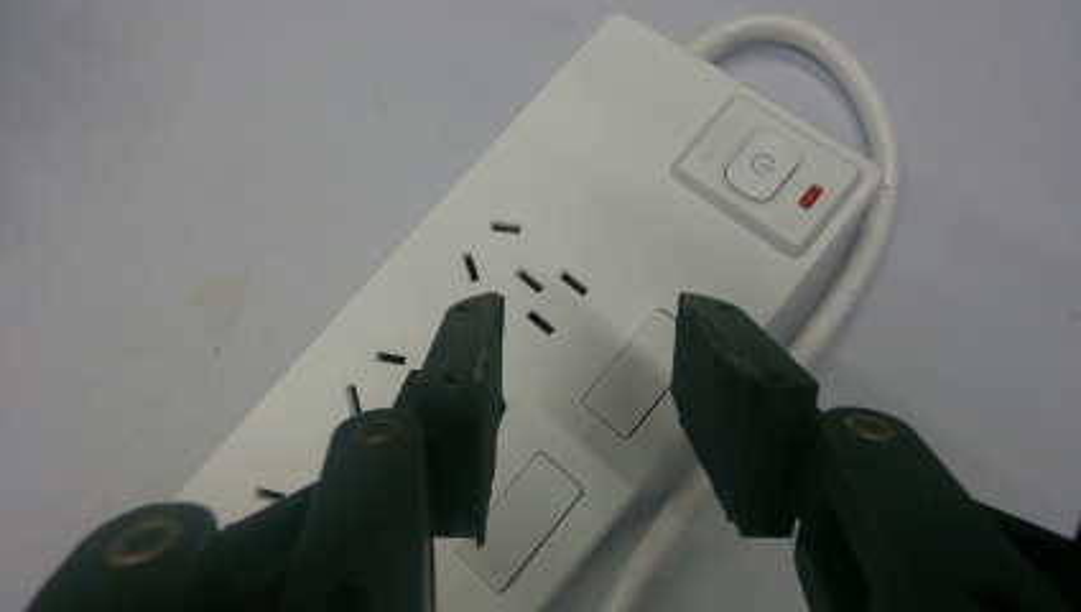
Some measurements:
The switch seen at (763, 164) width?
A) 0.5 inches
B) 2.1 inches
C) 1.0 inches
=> A
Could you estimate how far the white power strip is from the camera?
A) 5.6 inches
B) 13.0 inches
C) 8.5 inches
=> A
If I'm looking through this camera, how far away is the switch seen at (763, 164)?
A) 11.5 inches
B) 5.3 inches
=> B
